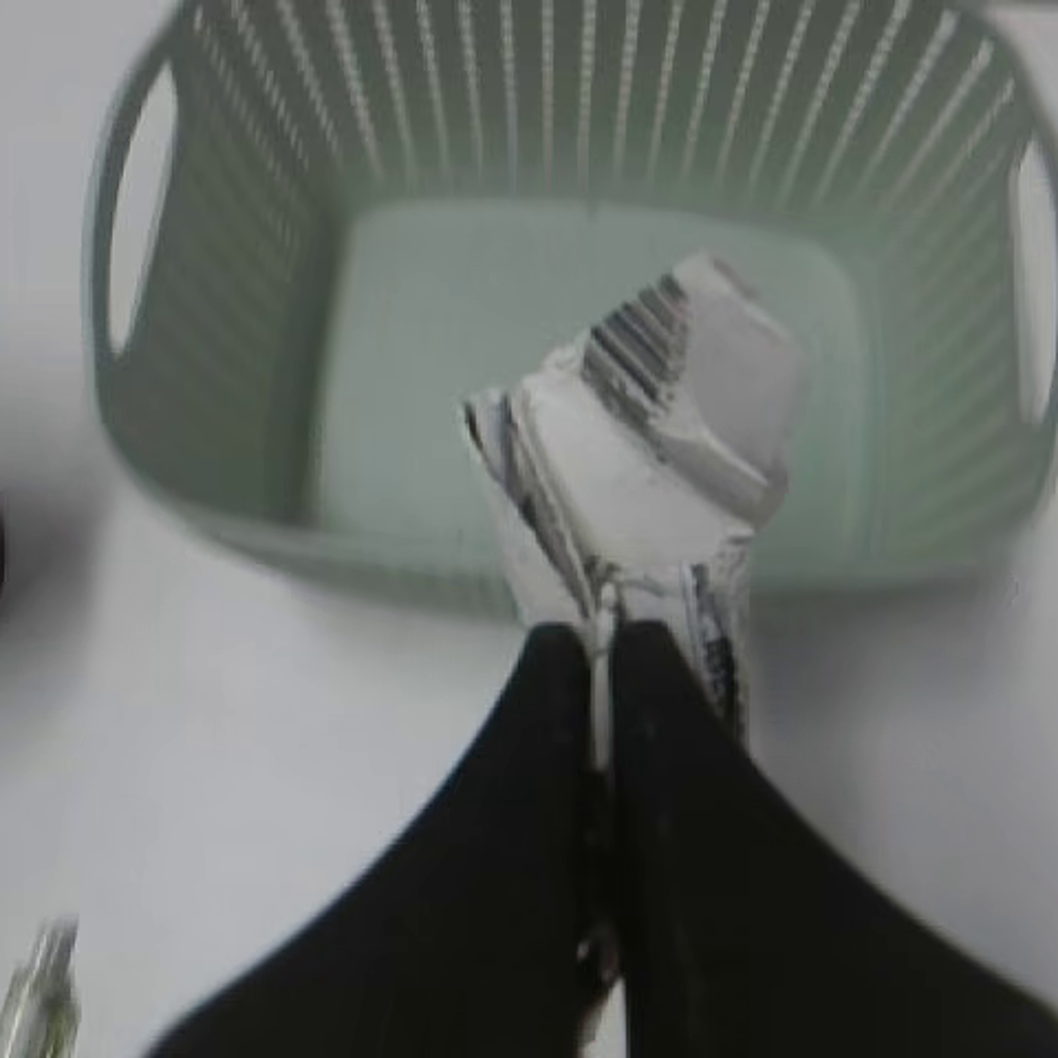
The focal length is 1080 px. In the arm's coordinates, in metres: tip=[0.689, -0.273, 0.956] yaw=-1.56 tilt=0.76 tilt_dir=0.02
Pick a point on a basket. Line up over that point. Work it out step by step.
Basket: at (419, 188)
Where the gripper would land: (594, 803)
Offset right in the picture ≈ -0.052 m
Offset up in the picture ≈ 0.177 m
Picture right, in the arm's axes = (cos(yaw), sin(yaw)) = (cos(-1.56), sin(-1.56)) = (0.011, -1.000)
Picture up, in the arm's axes = (-sin(yaw), cos(yaw)) = (1.000, 0.011)
Move = offset right * picture right + offset up * picture up = -0.052 * (0.011, -1.000) + 0.177 * (1.000, 0.011) = (0.176, 0.054) m
Target = tip + move = (0.689, -0.273) + (0.176, 0.054) = (0.865, -0.219) m
Distance to move = sqrt(0.176^2 + 0.054^2) = 0.184 m
Lined up before moving (within 0.02 m)? 0.184 >= 0.02, so no
